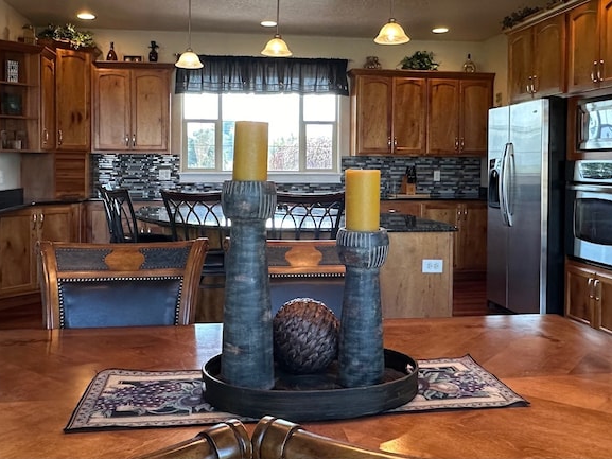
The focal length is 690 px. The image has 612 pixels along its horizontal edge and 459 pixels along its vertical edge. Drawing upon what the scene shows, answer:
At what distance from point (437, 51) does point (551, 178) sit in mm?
3552

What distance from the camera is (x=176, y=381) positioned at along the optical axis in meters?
1.24

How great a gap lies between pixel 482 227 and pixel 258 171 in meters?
6.75

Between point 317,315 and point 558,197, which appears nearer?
point 317,315

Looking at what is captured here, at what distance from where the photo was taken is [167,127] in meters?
7.38

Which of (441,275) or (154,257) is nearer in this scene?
(154,257)

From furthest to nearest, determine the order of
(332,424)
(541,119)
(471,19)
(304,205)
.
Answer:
(471,19) → (541,119) → (304,205) → (332,424)

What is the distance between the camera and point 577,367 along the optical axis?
1.32 meters

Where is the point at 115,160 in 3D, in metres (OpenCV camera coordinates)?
(-2.08, -0.75, 7.59)

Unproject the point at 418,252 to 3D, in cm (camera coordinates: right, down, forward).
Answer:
(60, 12, 369)

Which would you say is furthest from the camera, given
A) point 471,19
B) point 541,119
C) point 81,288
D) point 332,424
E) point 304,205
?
point 471,19

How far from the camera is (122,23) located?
721cm

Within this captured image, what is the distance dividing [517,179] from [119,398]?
4548mm

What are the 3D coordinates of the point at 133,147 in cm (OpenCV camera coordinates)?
(-182, -86, 735)

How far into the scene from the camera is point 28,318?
18.4 feet

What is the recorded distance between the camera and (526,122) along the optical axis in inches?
200

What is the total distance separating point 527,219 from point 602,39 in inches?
53.3

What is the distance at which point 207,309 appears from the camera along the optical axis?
3.90m

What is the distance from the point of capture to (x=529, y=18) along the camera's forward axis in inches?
212

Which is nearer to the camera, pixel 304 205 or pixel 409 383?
pixel 409 383

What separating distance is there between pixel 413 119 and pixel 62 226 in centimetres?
381

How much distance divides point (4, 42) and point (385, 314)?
14.1 feet

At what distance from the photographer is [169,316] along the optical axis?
5.98 ft
